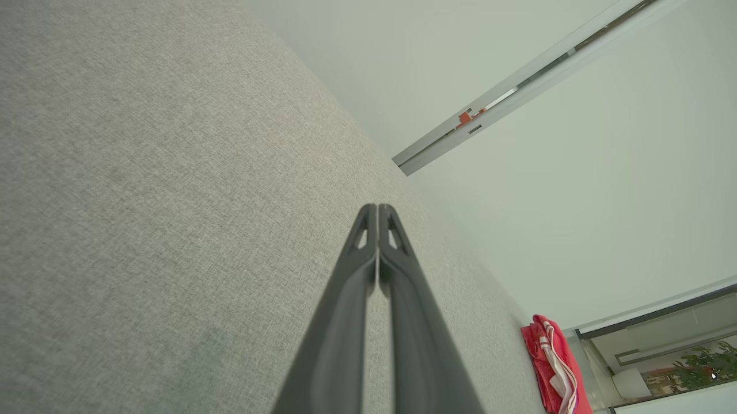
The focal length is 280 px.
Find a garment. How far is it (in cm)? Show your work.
Location: (554, 361)
Edges: (536, 372), (575, 360)
Span in the image = √((575 − 536)² + (372 − 360)²) = 41 px
True span ≈ 6.9 cm
Distance = focal length × true span / span in the image = 280 × 6.9 / 41 = 47.1 cm
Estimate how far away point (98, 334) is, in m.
0.115
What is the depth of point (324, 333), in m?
0.058
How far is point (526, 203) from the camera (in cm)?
83.4
